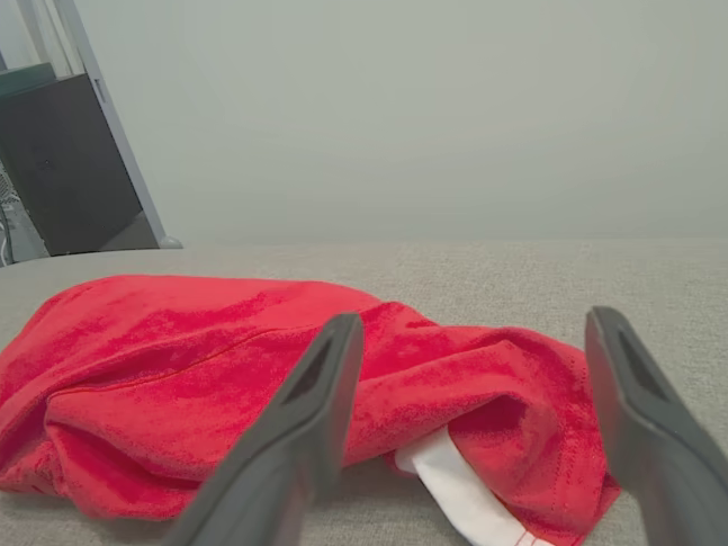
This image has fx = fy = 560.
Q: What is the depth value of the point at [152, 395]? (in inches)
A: Around 10.3 inches.
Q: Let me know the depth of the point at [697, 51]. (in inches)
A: Around 23.1 inches.
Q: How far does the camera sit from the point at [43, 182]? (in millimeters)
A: Around 1678 millimeters.
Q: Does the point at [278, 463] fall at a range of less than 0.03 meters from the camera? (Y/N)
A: N.
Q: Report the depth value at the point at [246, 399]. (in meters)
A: Around 0.257 meters.
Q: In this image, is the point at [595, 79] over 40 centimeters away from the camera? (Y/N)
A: Y.
